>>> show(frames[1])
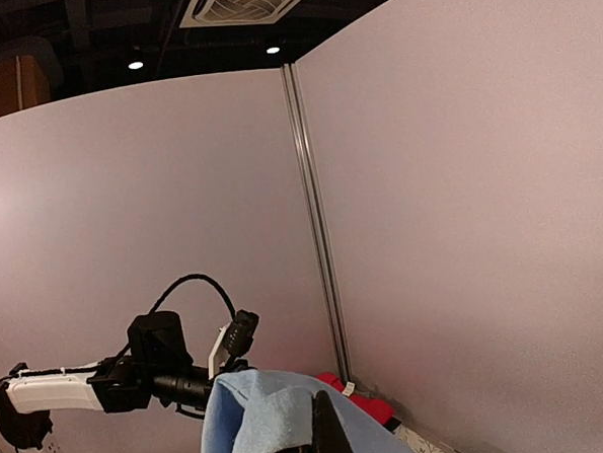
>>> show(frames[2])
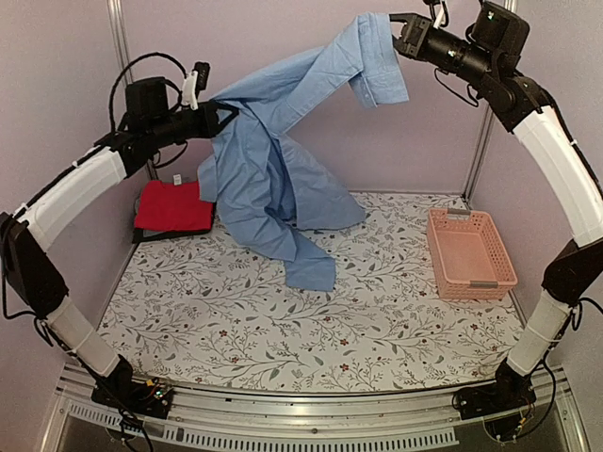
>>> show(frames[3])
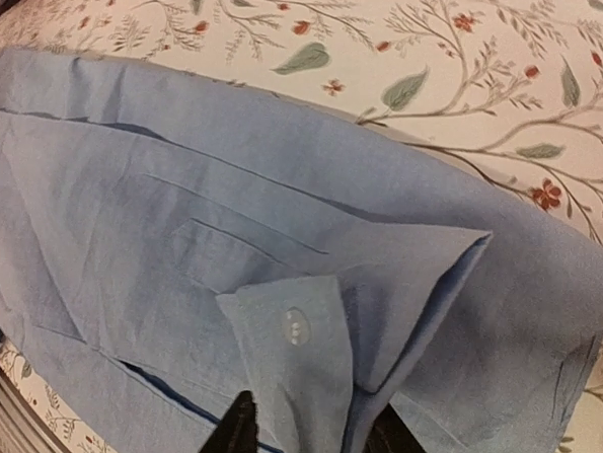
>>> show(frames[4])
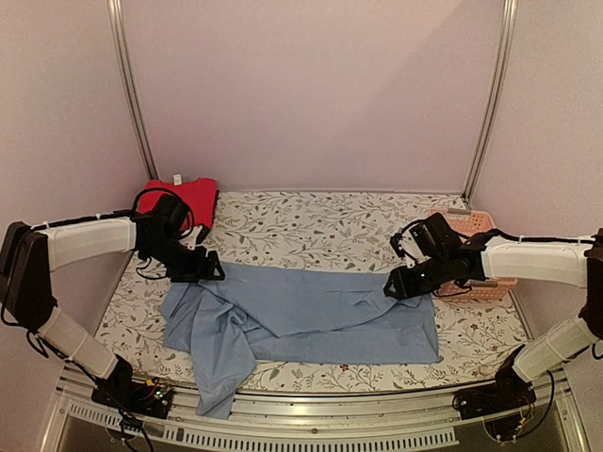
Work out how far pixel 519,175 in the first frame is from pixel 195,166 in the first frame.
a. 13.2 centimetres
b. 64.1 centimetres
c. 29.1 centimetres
b.
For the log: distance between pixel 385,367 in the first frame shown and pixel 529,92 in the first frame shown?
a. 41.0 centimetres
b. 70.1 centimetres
b.
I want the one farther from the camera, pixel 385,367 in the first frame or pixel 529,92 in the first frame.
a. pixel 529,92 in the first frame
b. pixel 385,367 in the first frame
b.
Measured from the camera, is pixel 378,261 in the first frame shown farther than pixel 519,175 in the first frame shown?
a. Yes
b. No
a.
